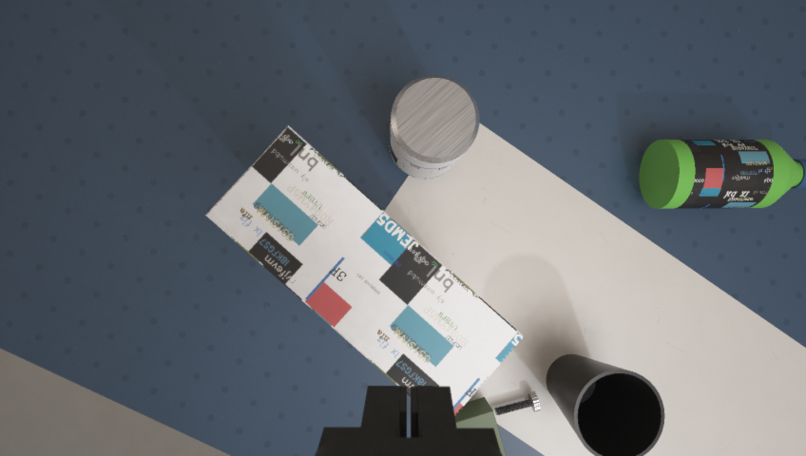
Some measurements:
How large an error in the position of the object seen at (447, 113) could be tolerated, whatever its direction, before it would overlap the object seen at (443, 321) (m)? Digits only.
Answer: 0.054
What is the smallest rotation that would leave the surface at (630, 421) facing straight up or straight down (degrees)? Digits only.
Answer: 83
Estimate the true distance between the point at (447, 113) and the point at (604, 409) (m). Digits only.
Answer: 0.328
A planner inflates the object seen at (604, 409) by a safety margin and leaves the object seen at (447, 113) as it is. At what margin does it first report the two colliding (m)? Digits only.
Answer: 0.218
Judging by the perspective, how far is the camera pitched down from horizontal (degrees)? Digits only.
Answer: 87
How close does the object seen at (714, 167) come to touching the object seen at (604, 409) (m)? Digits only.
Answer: 0.163
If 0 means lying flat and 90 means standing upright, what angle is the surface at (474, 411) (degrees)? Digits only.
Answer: 89
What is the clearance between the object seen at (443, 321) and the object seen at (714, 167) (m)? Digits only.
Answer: 0.216
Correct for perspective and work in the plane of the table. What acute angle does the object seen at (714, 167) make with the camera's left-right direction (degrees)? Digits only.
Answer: 1
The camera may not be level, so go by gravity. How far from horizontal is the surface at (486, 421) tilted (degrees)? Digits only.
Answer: 0
